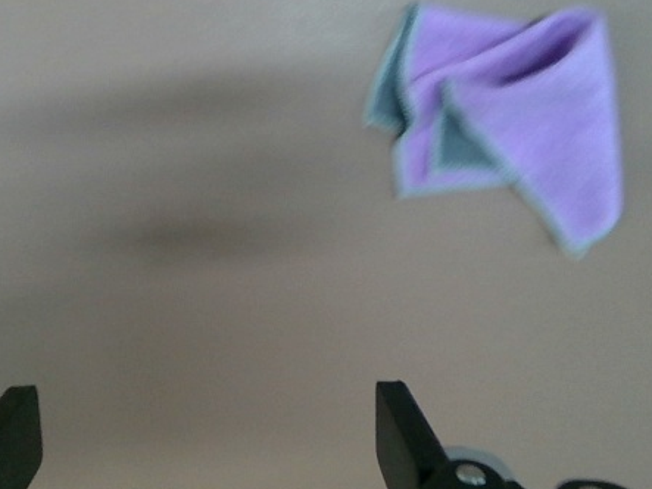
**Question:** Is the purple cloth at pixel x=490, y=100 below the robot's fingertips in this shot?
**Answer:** No.

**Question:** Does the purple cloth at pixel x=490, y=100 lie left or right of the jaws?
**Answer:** Compared with the jaws, the purple cloth at pixel x=490, y=100 is off to the right.

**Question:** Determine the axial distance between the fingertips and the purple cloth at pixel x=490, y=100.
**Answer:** In the pointing direction, the distance still to close between the jaws and the purple cloth at pixel x=490, y=100 is 21.8 cm.

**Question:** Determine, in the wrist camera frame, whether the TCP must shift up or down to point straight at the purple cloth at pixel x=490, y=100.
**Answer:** Judging by the wrist camera, the tool tip reaches alignment with the purple cloth at pixel x=490, y=100 by moving up.

